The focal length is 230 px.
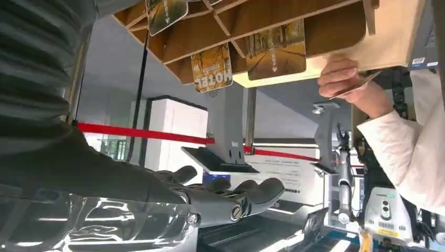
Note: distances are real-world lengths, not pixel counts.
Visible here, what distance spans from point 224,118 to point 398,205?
1.362 metres

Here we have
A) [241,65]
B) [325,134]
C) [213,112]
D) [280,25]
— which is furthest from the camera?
[325,134]

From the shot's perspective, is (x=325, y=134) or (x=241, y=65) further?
(x=325, y=134)

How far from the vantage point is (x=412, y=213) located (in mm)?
1564

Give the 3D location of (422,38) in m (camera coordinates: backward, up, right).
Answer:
(-0.342, 0.137, 0.303)

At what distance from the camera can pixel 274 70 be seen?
189 millimetres

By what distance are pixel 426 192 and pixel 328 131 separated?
279.9 centimetres

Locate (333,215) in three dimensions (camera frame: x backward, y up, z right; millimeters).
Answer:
(-5488, -2122, 2688)

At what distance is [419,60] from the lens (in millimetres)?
405

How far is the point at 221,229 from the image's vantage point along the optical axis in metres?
5.090

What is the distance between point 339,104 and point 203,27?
3.449m

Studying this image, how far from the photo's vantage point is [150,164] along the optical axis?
3324mm

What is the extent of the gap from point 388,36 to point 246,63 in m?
0.291

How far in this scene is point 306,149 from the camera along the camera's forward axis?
612.4 centimetres

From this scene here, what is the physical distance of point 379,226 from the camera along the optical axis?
1609mm

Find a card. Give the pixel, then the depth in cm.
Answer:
[212, 67], 22.9 cm

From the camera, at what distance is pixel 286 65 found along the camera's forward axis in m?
0.181

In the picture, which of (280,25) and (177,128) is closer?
(280,25)
